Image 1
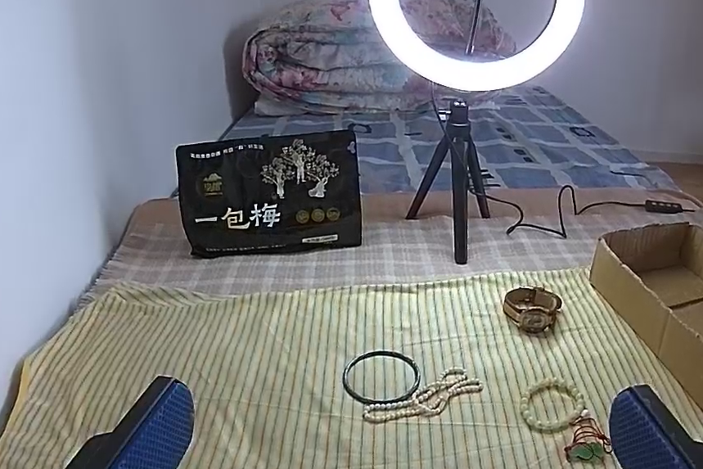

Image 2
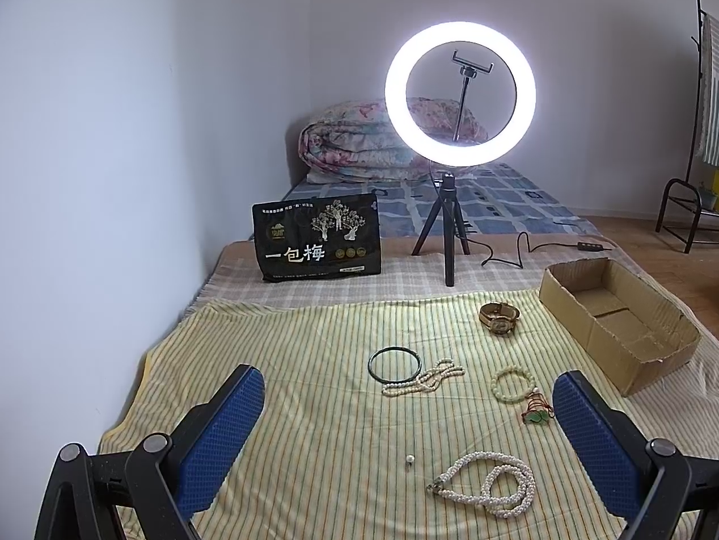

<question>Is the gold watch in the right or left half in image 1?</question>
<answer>right</answer>
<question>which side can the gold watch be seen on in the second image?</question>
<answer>right</answer>
